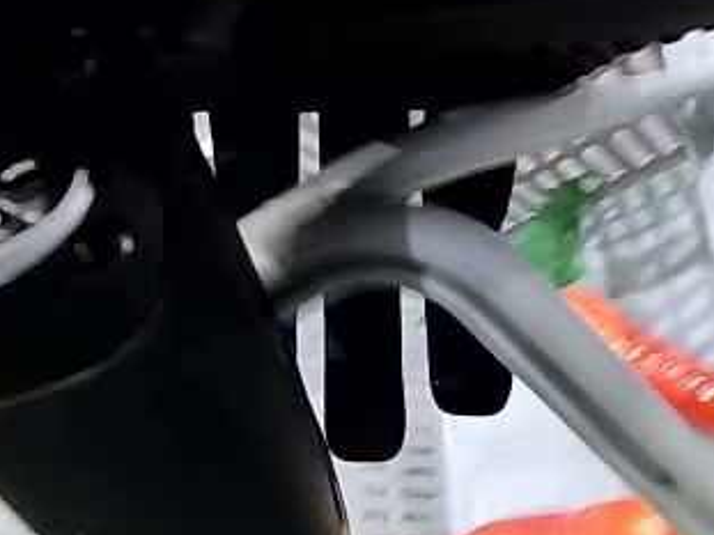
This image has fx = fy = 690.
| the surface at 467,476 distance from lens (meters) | 0.396 |
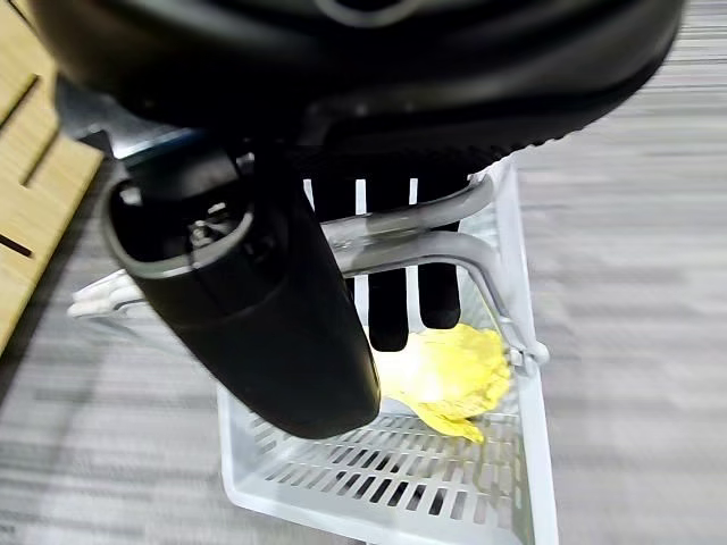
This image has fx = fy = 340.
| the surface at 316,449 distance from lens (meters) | 0.333 |
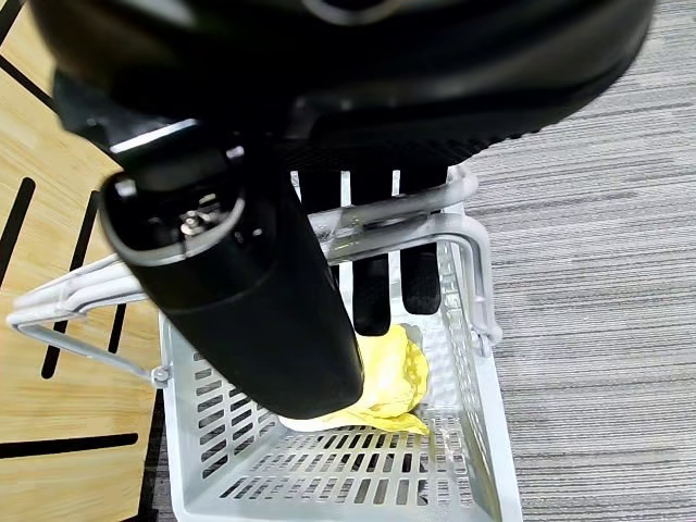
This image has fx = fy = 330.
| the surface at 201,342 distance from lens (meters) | 0.062 |
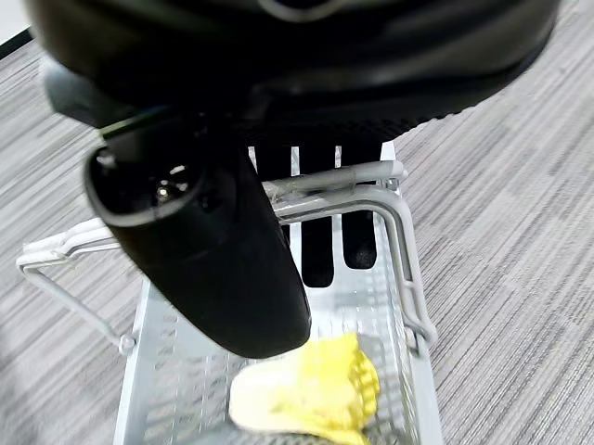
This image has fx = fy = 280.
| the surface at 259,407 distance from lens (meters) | 0.288 |
